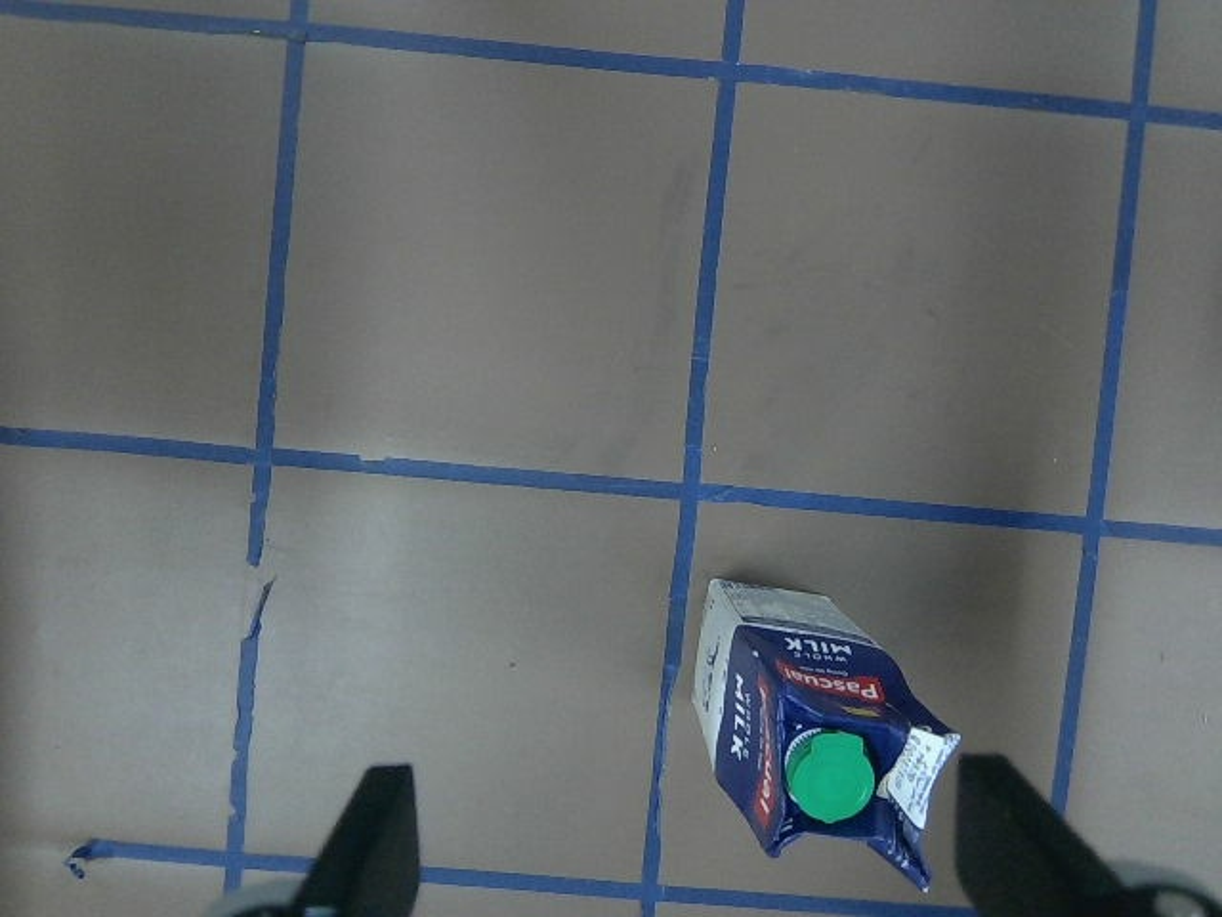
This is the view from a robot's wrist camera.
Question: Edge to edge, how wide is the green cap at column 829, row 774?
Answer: 0.032 m.

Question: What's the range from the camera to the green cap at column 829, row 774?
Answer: 0.325 m.

